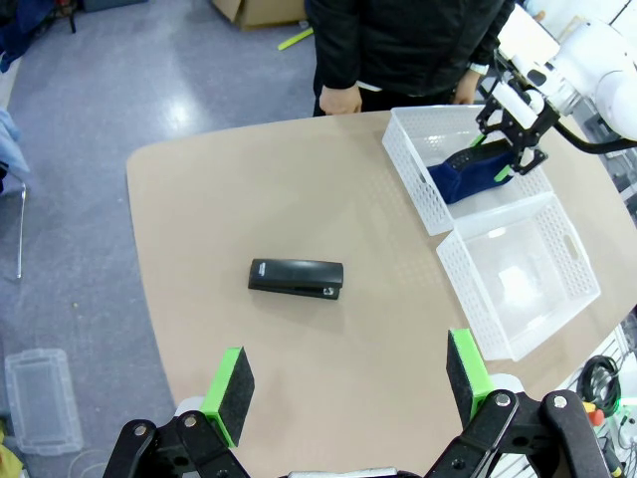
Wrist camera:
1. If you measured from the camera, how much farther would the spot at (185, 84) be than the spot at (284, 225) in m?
1.217
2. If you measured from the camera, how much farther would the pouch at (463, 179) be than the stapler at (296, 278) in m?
0.128
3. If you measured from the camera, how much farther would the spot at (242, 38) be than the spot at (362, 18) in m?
1.352
